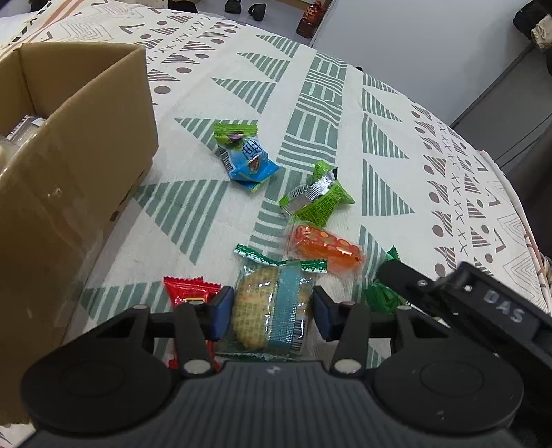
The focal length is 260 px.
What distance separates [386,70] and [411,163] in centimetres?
116.8

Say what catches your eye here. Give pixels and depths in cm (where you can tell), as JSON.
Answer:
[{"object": "patterned worktop", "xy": [345, 114], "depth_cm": 27.8}, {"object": "clear-wrapped cracker packet", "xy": [273, 307]}, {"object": "cardboard box", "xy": [69, 145], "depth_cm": 7.3}, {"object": "silver band", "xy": [316, 194]}]

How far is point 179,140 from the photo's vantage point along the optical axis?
19.4 centimetres

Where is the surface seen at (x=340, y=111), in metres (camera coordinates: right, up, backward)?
(0.082, 0.142, -0.278)

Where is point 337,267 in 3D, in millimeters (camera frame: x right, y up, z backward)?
(46, -27, -176)

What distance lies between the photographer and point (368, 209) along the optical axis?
0.721 feet

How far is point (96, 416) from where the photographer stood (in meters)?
0.034

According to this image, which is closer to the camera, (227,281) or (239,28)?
(227,281)

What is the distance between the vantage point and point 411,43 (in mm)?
867

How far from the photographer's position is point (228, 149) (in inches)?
7.40

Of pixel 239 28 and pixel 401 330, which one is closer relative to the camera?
pixel 401 330

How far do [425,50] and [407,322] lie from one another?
1410 millimetres

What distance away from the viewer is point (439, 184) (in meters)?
0.279

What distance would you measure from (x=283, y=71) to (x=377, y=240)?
0.240 meters

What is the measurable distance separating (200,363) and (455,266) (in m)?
0.278

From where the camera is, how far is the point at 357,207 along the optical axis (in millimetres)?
216

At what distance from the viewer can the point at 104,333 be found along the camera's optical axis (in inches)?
2.68

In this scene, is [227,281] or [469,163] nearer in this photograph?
[227,281]
